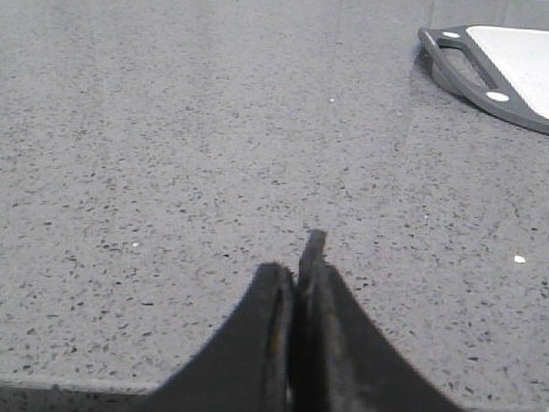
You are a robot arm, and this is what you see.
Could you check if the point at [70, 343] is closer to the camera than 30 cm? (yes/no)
yes
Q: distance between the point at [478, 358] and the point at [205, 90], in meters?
0.253 m
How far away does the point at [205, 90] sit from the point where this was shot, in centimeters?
39.0 cm
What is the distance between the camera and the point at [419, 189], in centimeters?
29.8 cm
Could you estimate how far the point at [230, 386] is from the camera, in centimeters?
7.5 cm
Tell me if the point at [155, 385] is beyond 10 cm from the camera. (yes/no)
yes
